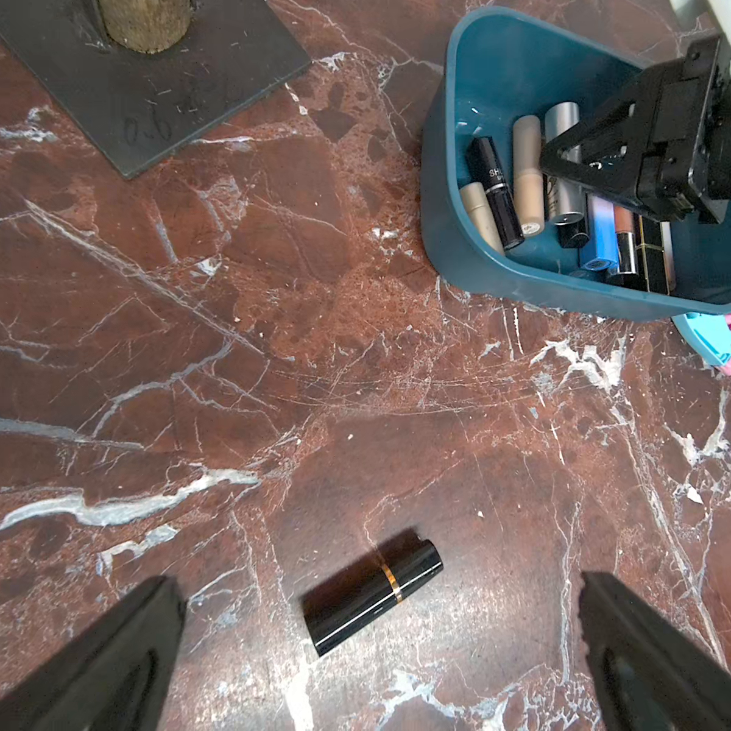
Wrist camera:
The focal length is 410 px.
The horizontal and vertical correction to target the teal storage box at pixel (520, 67) is 0.099 m to the right and 0.132 m up.
The approach-axis offset between the TCP and the teal storage box at pixel (520, 67) is 0.277 m.
